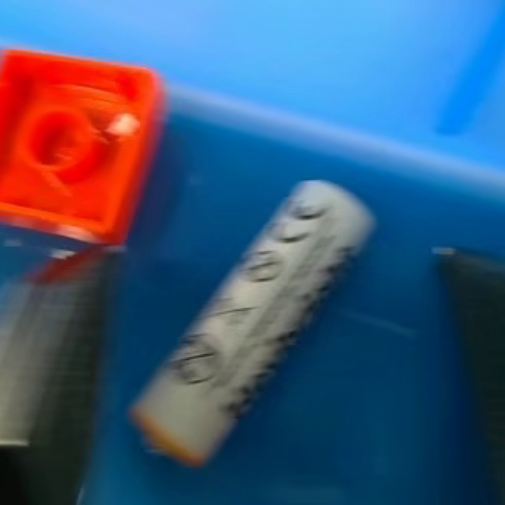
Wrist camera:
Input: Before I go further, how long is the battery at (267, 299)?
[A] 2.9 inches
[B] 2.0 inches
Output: B
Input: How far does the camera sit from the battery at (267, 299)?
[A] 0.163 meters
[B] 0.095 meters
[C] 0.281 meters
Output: B
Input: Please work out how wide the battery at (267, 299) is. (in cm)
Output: 1.4 centimeters
